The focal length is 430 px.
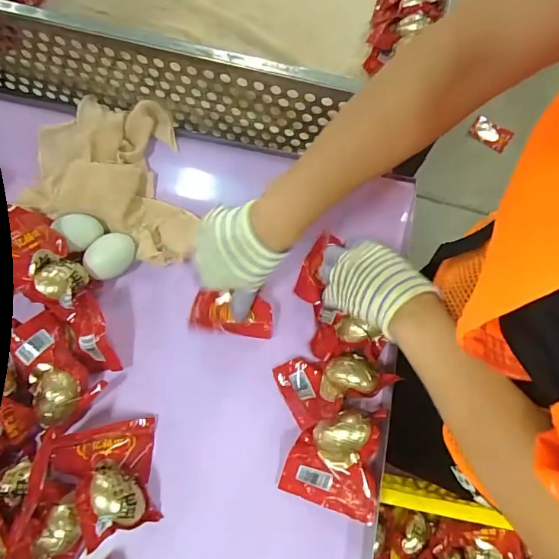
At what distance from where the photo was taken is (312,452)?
452 mm

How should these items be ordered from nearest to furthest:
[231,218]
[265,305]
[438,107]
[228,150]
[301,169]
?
[438,107] → [301,169] → [231,218] → [265,305] → [228,150]

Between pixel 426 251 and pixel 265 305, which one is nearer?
pixel 265 305

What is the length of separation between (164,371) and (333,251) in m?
0.240

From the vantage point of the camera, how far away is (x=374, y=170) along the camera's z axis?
1.186ft

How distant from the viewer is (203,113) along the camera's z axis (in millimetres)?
601

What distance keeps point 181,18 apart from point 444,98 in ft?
2.066

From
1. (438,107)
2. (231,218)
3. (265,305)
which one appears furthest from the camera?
(265,305)

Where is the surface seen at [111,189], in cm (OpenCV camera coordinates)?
(-19.9, -10.7, 51.3)

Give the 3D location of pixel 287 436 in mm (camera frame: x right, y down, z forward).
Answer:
(9, 171, 474)

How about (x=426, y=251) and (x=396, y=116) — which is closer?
(x=396, y=116)

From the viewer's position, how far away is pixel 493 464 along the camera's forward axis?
29.6 centimetres

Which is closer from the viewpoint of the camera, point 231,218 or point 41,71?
point 231,218

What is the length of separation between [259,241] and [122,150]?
246 millimetres

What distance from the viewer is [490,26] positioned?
264 mm

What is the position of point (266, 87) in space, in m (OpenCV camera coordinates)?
(-0.015, -0.233, 0.528)

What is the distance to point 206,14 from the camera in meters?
0.768

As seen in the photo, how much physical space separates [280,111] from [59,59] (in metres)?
0.302

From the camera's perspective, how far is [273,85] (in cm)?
52.1

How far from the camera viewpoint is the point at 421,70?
0.292m

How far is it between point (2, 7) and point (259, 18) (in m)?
0.432

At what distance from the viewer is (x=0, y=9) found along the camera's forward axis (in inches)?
20.56

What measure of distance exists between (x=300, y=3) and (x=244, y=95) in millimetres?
378
